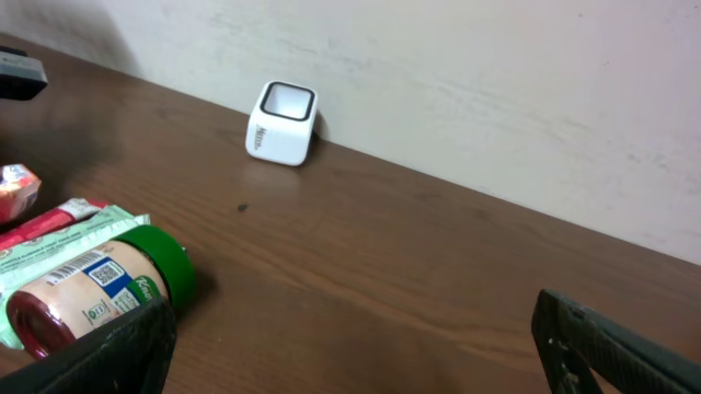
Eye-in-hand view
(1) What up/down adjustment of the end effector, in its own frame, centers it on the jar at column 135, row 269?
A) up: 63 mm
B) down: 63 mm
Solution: B
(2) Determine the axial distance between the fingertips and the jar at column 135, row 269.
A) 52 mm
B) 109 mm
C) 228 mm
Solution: B
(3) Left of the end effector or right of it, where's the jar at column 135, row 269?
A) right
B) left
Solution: B
